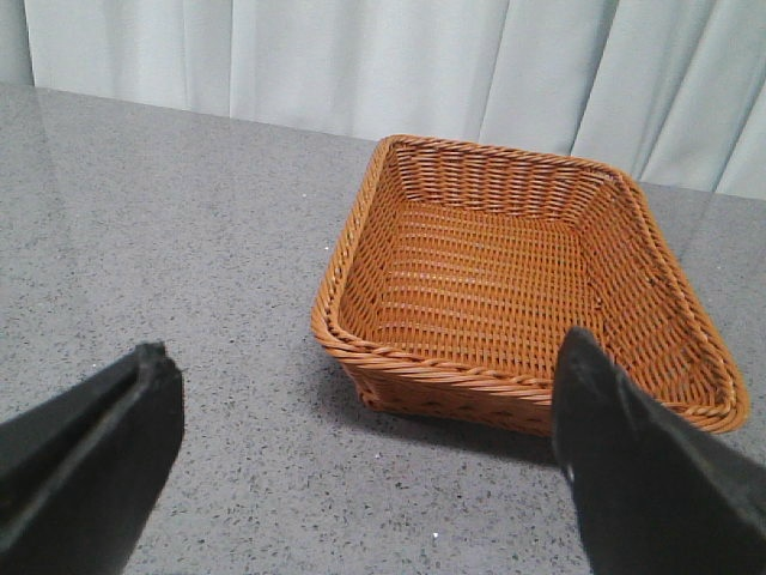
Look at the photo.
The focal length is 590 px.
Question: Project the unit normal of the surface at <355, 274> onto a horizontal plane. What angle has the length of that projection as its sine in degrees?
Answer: 65 deg

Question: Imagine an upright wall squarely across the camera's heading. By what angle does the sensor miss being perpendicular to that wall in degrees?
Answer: 55 deg

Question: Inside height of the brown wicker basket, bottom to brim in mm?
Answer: 58mm

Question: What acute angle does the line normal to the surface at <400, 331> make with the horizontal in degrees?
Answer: 89 deg

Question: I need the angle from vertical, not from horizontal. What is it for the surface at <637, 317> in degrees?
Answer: 25 deg

